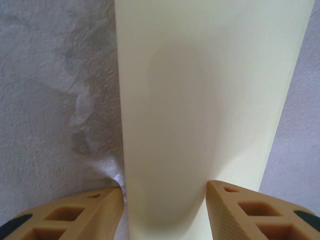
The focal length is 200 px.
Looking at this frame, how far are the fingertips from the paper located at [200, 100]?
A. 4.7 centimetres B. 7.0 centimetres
A
